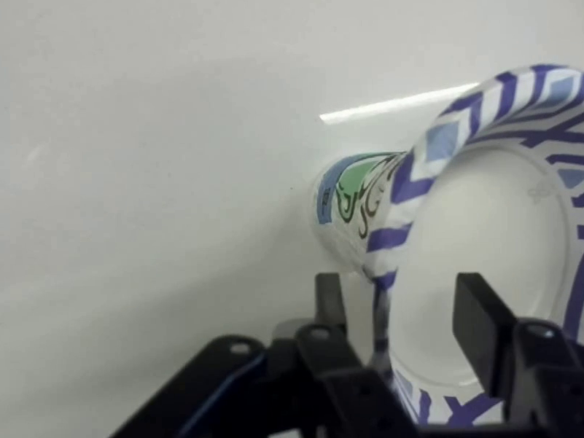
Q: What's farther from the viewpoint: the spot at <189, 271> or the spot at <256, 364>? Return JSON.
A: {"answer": "spot at <189, 271>"}
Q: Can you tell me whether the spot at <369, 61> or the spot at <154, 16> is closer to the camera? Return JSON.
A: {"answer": "spot at <154, 16>"}
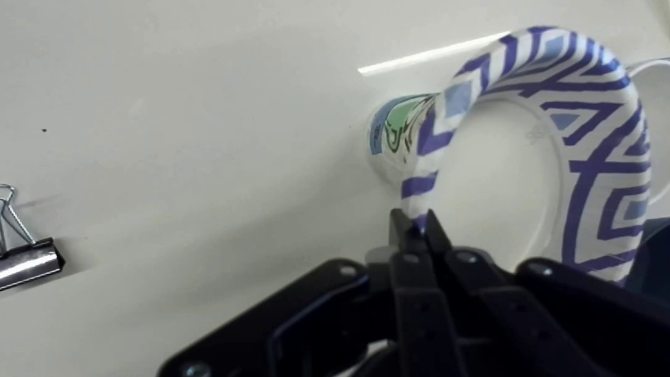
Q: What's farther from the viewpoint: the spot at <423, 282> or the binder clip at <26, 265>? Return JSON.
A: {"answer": "binder clip at <26, 265>"}
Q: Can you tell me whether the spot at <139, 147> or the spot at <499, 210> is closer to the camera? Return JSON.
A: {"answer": "spot at <499, 210>"}
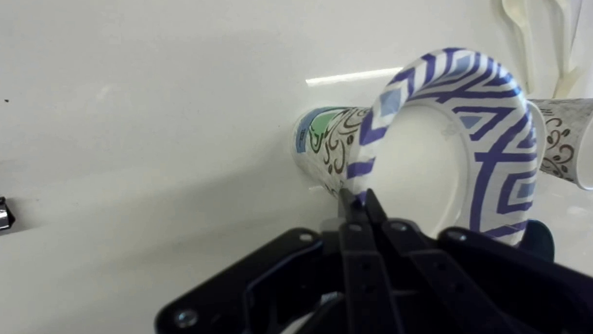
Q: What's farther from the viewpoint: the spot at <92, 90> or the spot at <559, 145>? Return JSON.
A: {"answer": "spot at <559, 145>"}
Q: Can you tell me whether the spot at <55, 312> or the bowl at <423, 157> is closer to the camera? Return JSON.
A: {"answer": "bowl at <423, 157>"}
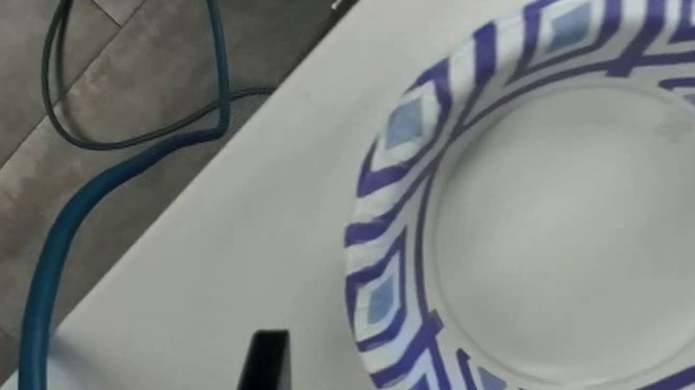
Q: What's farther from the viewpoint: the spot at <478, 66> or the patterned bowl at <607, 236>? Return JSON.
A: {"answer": "patterned bowl at <607, 236>"}
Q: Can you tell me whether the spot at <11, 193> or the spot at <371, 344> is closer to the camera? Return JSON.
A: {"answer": "spot at <371, 344>"}
